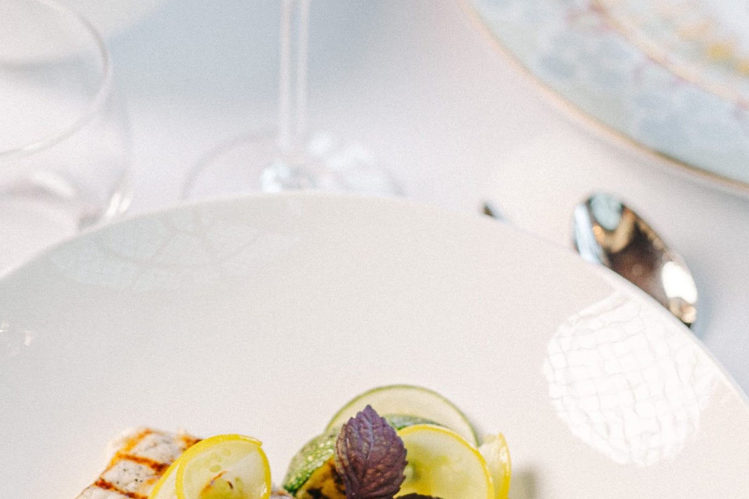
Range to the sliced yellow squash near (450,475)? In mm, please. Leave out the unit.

494

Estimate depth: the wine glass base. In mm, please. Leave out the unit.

633

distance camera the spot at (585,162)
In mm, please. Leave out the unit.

634

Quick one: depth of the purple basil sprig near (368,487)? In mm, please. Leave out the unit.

485

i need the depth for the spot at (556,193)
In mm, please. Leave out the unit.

621

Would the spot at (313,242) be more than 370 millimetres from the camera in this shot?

yes

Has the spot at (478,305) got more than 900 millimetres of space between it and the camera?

no

